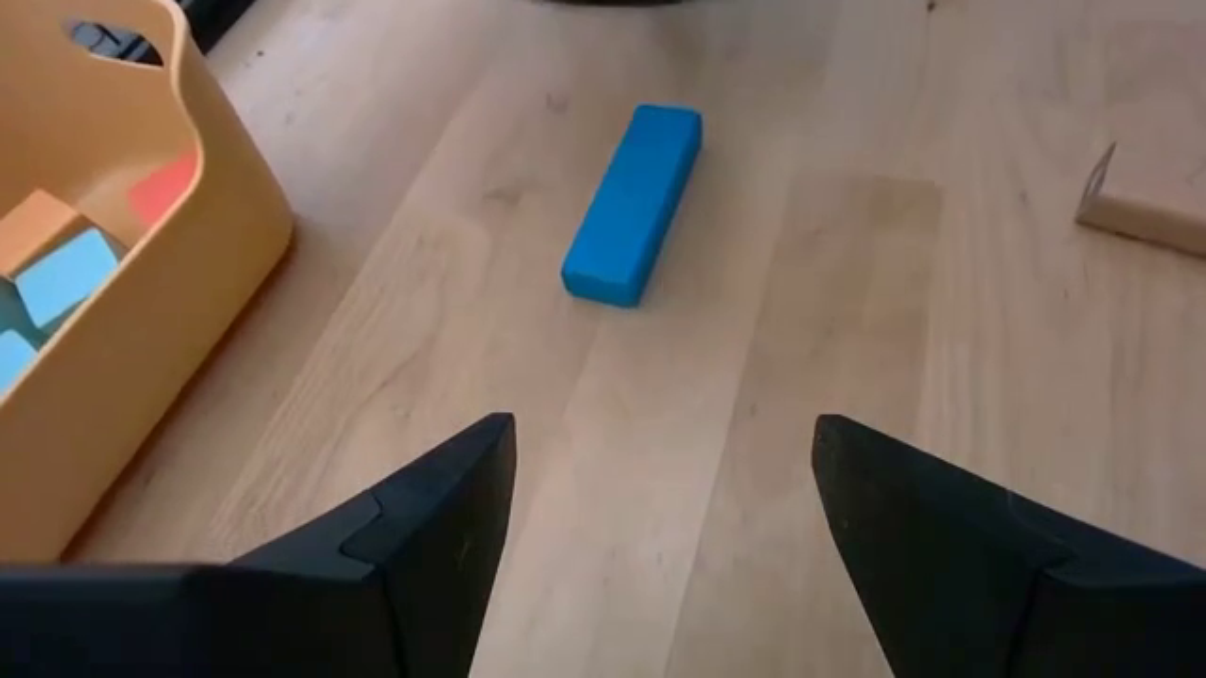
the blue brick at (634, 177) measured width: 0.03 m
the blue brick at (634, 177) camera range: 0.20 m
